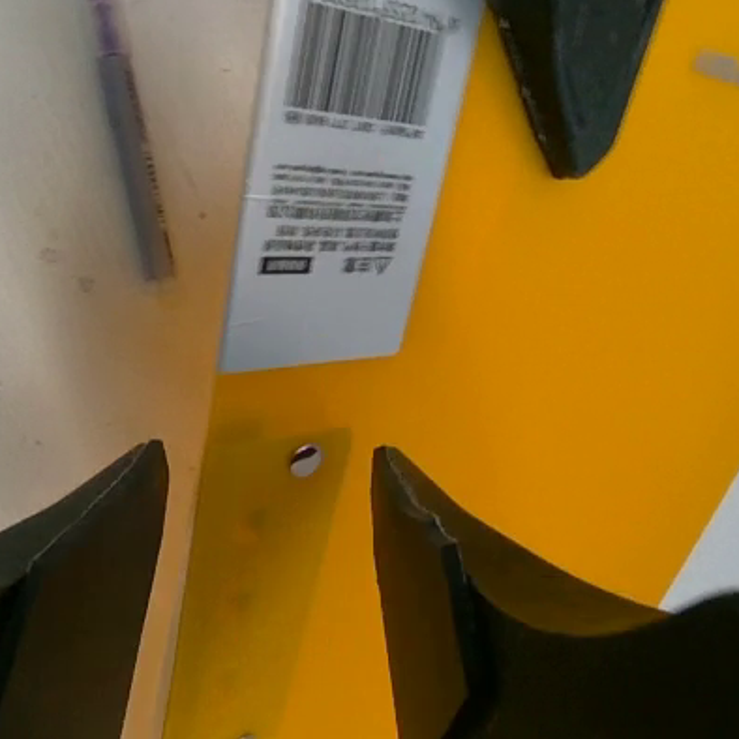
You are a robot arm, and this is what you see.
Input: For a two-finger grasp, how wide is the barcode label seen at x=359, y=66? (in millimeters) Roughly is fine. Don't use digits.
Output: sixteen millimetres
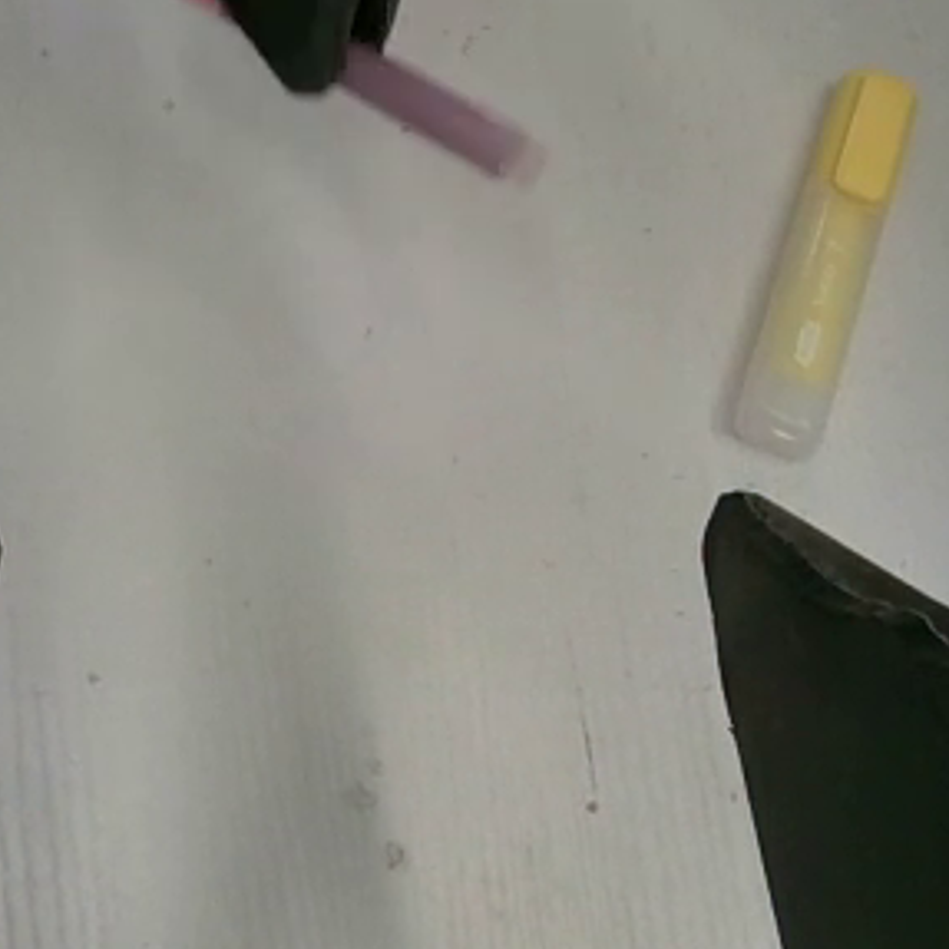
Input: For a two-finger grasp, how wide is the yellow highlighter seen at x=851, y=180? (in millimeters) Roughly is fine. Don't use digits.
Output: twenty-three millimetres
